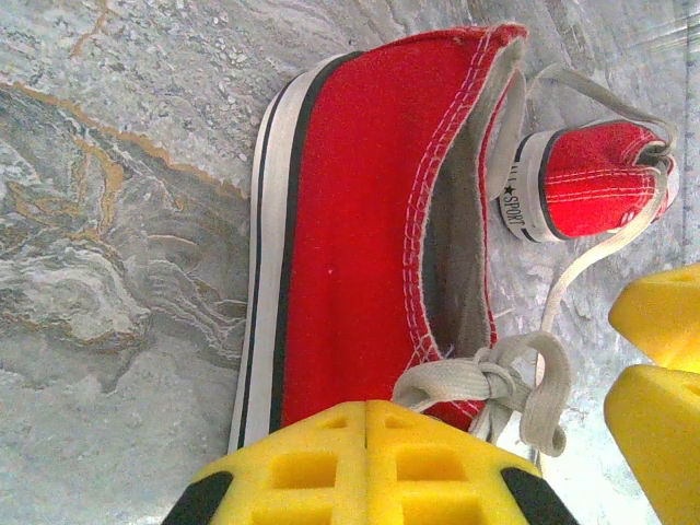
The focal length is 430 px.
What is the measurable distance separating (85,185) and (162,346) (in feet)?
0.156

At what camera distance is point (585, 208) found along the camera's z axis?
8.67 inches

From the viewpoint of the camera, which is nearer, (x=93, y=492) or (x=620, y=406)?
(x=620, y=406)

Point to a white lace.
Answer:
[421, 381]

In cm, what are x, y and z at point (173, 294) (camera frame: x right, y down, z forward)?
(-5.3, 0.9, 12.4)

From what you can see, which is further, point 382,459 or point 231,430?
point 231,430

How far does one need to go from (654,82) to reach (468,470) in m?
0.598

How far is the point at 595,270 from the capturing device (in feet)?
1.188

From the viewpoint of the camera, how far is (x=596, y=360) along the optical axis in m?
0.365

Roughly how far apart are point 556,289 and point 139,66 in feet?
0.926

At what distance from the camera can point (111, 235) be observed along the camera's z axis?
11.3 centimetres

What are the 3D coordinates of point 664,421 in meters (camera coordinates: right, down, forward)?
(0.058, 0.030, 0.080)

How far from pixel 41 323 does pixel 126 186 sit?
0.132 feet

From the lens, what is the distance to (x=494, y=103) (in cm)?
11.9

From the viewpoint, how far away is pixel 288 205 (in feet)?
0.406

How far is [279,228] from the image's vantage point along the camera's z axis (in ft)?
0.414

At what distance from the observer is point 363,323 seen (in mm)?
110

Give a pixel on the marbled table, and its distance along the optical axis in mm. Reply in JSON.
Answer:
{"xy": [120, 273], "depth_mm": 115}

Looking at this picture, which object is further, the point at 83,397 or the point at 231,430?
the point at 231,430

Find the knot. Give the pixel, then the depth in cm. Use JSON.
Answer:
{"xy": [481, 383], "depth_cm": 9.6}
